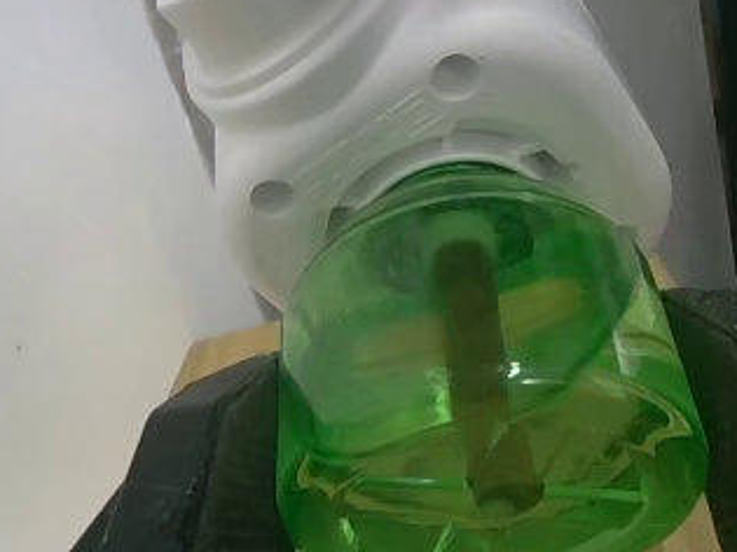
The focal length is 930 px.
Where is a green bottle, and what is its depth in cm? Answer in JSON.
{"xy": [490, 426], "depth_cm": 8.5}
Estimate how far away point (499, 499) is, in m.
0.091
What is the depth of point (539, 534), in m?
0.095
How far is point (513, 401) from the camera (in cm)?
8.4
